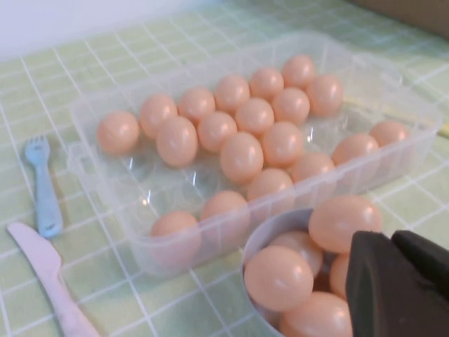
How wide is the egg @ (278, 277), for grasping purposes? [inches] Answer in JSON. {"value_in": 1.8}
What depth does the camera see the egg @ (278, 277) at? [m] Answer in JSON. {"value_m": 0.275}
